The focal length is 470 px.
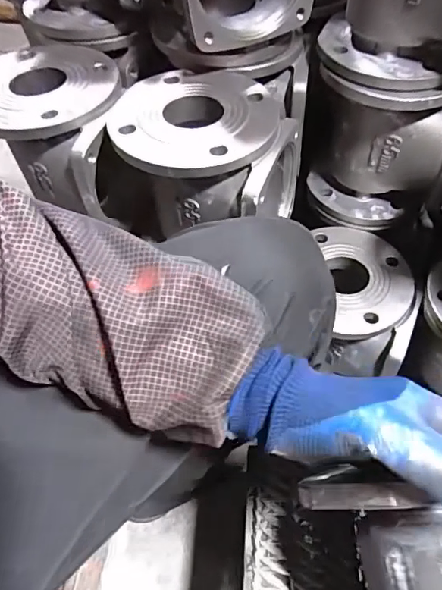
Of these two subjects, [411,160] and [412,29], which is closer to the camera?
[412,29]

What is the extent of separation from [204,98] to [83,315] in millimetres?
341

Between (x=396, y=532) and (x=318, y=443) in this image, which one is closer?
(x=318, y=443)

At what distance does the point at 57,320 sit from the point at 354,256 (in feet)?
1.501

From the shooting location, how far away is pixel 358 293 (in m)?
0.588

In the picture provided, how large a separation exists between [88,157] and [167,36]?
19.3 cm

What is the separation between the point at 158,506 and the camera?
600 millimetres

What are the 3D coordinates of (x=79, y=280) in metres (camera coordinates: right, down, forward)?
(-0.078, -0.008, 0.271)

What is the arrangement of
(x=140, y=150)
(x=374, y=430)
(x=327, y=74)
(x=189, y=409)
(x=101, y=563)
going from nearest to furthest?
(x=374, y=430)
(x=189, y=409)
(x=140, y=150)
(x=327, y=74)
(x=101, y=563)

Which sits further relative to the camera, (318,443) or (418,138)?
(418,138)

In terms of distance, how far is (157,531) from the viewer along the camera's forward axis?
62.5cm

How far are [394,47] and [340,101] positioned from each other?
9.7cm

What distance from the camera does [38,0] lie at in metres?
0.628

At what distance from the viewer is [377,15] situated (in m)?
0.494

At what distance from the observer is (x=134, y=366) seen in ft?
0.859

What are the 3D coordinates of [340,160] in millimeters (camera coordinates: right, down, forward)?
(167, -186, 644)

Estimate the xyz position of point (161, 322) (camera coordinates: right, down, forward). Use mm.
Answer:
(-32, 15, 263)

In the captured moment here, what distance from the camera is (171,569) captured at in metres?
0.594

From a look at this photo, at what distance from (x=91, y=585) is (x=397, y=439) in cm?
51.8

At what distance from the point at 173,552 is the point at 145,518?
0.056 meters

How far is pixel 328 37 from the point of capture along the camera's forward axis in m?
0.562

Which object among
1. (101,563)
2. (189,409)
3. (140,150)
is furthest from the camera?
(101,563)

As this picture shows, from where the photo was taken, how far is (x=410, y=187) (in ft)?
2.006
